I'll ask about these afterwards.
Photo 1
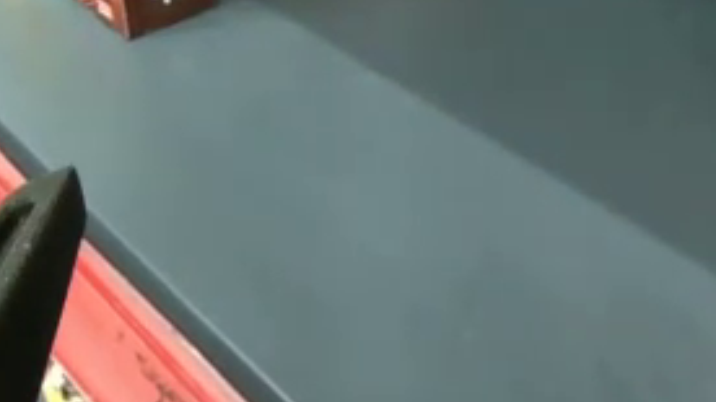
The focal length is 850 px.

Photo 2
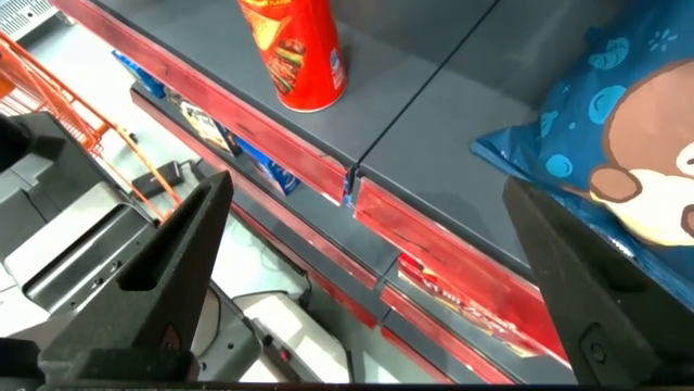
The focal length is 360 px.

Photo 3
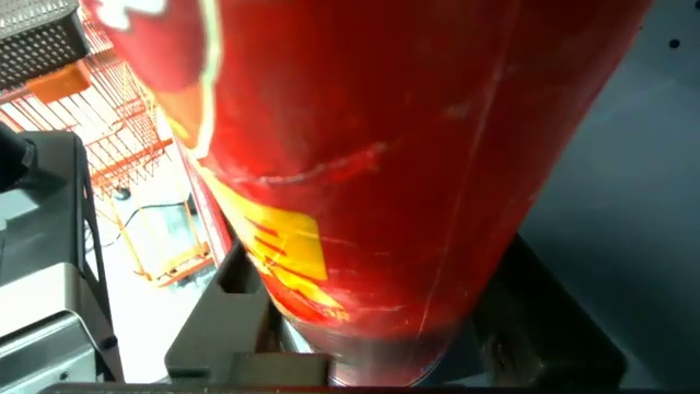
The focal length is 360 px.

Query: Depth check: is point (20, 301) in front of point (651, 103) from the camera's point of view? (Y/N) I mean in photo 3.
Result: N.
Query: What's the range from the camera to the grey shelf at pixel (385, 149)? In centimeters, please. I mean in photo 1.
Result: 31.0 cm.
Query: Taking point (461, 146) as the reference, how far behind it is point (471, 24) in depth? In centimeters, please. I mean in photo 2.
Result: 5.6 cm.
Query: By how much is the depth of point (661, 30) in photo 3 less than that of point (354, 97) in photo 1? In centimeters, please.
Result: 10.3 cm.
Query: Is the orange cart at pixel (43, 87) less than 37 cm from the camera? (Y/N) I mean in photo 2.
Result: N.
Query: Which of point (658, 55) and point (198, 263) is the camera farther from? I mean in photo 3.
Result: Point (198, 263).
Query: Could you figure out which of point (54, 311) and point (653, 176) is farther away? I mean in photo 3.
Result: Point (54, 311).
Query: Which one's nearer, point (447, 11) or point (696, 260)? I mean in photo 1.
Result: Point (696, 260).
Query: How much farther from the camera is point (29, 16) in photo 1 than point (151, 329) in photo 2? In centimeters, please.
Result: 30.9 cm.
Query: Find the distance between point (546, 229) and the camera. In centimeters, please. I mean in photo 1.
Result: 27.8 cm.
